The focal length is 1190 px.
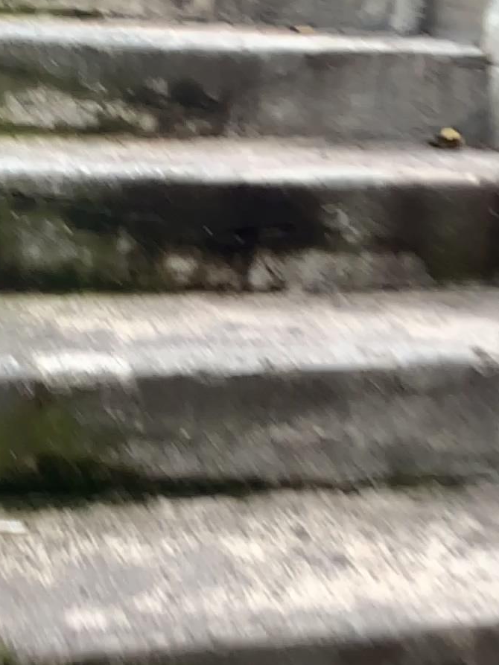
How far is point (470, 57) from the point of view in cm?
203

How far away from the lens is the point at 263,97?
192cm

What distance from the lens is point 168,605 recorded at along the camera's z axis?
1.16 metres

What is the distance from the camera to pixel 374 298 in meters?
1.66

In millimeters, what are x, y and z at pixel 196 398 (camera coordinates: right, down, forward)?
(-62, 77, 1379)

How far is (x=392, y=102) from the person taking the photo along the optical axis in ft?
6.58

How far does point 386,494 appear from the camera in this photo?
1455mm

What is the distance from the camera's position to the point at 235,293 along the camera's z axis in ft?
5.31

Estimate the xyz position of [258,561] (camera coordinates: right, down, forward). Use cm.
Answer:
(1, 25, 128)

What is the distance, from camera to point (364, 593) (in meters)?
1.24

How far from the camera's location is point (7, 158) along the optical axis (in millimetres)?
1627

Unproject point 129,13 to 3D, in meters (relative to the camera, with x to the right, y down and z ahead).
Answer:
(-0.21, -0.55, 2.06)
